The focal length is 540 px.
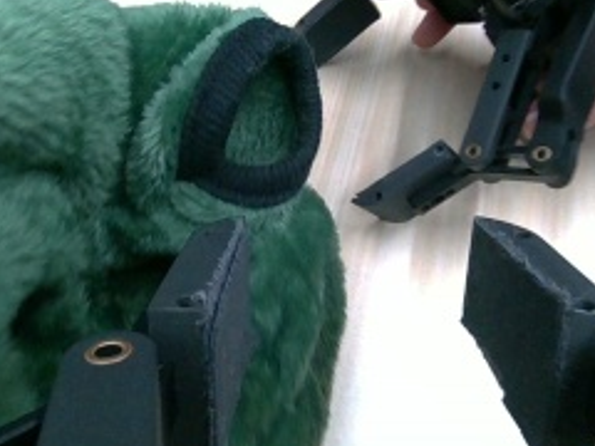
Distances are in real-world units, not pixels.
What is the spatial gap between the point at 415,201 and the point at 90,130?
120 millimetres

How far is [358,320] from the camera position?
0.193 metres

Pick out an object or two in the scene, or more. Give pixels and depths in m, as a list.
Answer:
- dark ribbed cuff (251,115): 0.135 m

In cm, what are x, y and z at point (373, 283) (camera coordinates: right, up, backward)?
(2.8, -2.3, -20.2)

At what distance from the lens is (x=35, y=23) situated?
0.104 metres

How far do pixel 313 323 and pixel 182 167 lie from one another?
4.9cm

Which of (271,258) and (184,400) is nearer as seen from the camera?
(184,400)

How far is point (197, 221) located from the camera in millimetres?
129

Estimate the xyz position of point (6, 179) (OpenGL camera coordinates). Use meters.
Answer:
(-0.055, 0.008, -0.102)

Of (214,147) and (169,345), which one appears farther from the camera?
(214,147)

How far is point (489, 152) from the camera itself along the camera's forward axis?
0.569ft

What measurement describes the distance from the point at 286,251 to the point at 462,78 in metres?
0.176

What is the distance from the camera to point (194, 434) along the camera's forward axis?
76mm

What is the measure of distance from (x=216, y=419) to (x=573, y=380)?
50mm

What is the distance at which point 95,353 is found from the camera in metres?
0.069

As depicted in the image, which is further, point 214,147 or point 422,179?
point 422,179

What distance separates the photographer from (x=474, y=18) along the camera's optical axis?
244mm

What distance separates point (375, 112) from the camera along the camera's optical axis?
25.1cm
